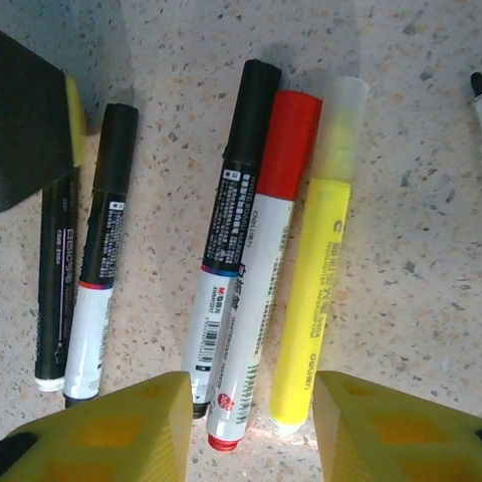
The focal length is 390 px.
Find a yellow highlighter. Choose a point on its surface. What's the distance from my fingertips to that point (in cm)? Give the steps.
Where the fingertips would meet: at (252, 391), depth ~ 9.3 cm
Yellow highlighter: at (346, 92), depth ~ 13.5 cm
Forward = object depth - fingertip depth = 13.5 - 9.3 = 4.2 cm
Right of the fingertips ~ 3.3 cm
Down from the fingertips ~ -8.7 cm
Total distance = sqrt(forward**2 + right**2 + down**2) = sqrt(4.2**2 + 3.3**2 + (-8.7)**2) = 10.2 cm
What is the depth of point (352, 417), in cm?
6.7
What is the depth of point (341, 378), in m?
0.08
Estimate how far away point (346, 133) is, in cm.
13.6
